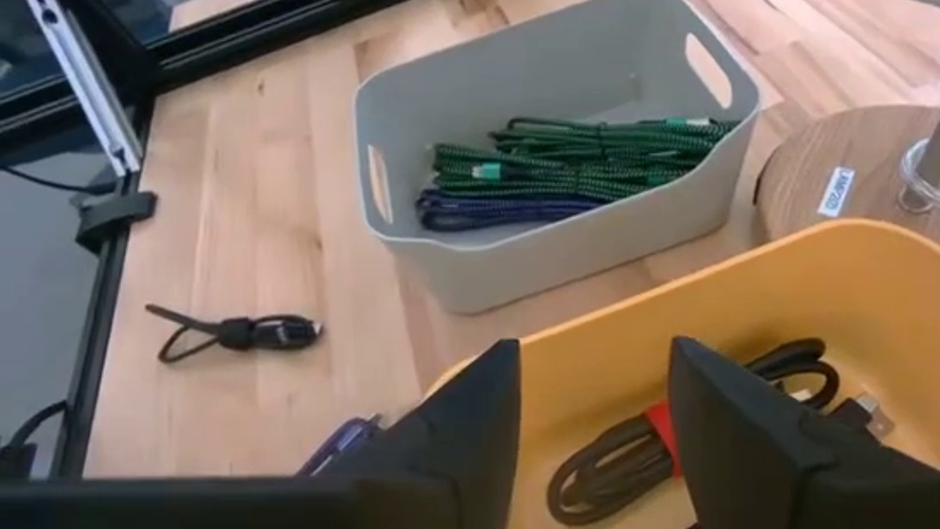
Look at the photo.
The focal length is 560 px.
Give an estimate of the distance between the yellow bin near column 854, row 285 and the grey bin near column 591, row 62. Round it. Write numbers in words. Eight inches
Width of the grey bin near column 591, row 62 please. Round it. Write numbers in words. Eight inches
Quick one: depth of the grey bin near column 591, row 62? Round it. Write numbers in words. Fourteen inches
